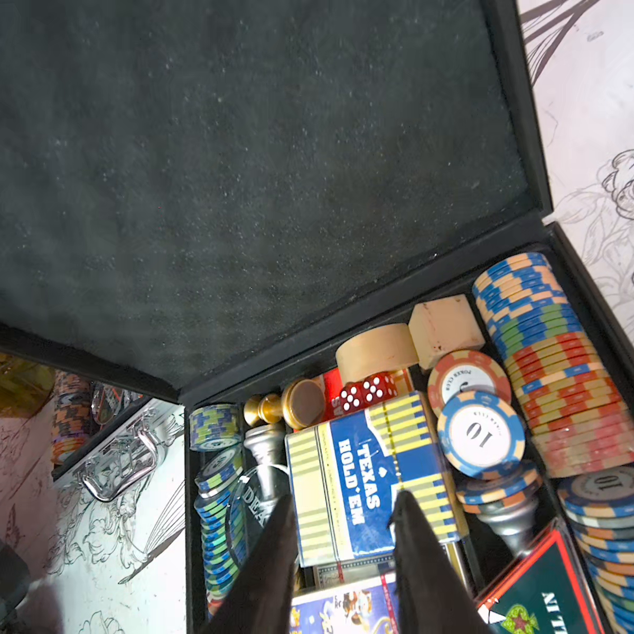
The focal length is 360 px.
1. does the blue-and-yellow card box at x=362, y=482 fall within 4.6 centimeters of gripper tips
no
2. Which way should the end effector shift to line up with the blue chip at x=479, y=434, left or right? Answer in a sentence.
Aligning the TCP with the blue chip at x=479, y=434 requires a shift to the right.
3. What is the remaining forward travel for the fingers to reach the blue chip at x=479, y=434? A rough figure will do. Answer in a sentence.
Along where the gripper points, the separation between its tips and the blue chip at x=479, y=434 is 3 inches.
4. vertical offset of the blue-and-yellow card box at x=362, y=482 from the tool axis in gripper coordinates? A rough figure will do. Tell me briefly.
Shift 3 inches down.
